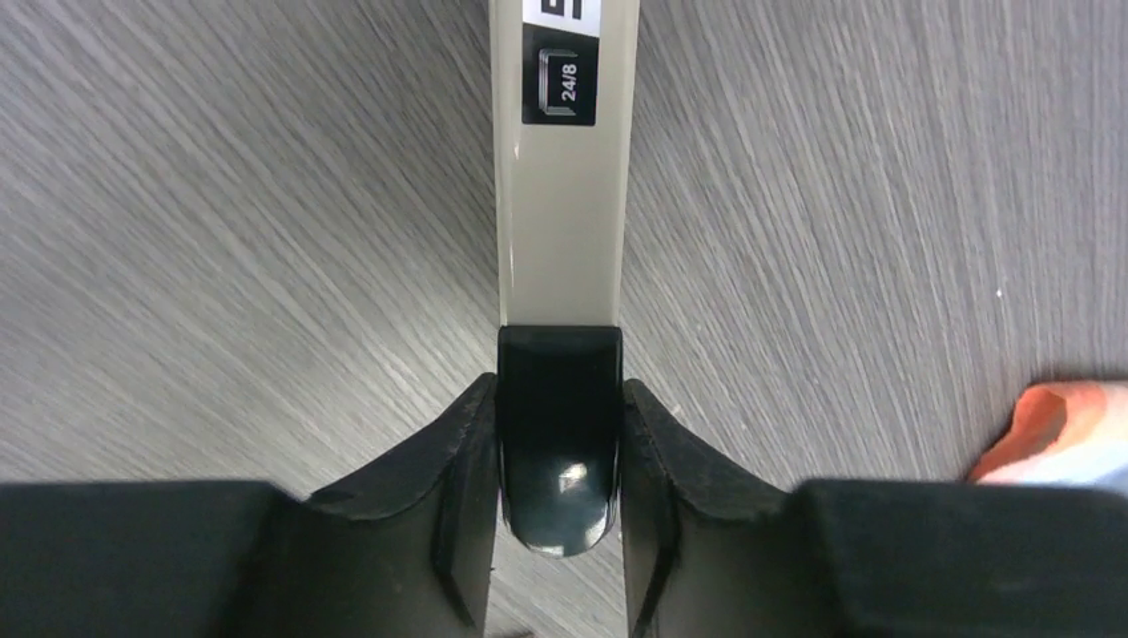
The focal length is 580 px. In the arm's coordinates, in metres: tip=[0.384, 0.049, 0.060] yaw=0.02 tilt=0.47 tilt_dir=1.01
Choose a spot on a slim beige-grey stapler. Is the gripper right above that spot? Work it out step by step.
Slim beige-grey stapler: pixel (559, 198)
Going straight down, the gripper lands at: (554, 391)
Offset right in the image ≈ -0.004 m
Offset up in the image ≈ 0.057 m
Image right, in the arm's axes = (cos(yaw), sin(yaw)) = (cos(0.02), sin(0.02)) = (1.000, 0.020)
Image up, in the arm's axes = (-sin(yaw), cos(yaw)) = (-0.020, 1.000)
Move = offset right × image right + offset up × image up = -0.004 × (1.000, 0.020) + 0.057 × (-0.020, 1.000) = (-0.005, 0.057) m
Goal = tip + move = (0.384, 0.049) + (-0.005, 0.057) = (0.379, 0.106) m
Length of the move = √((-0.005)² + 0.057²) = 0.057 m
Lined up (within 0.02 m)? 0.057 ≥ 0.02, so no
